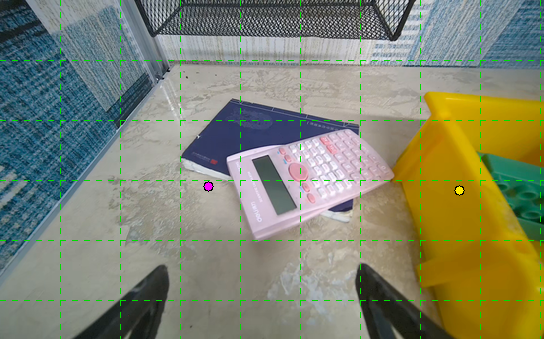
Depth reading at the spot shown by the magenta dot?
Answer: 21.0 cm.
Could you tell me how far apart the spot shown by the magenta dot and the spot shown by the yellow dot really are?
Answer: 20.8 cm.
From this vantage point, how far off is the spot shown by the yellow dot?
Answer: 12.5 cm.
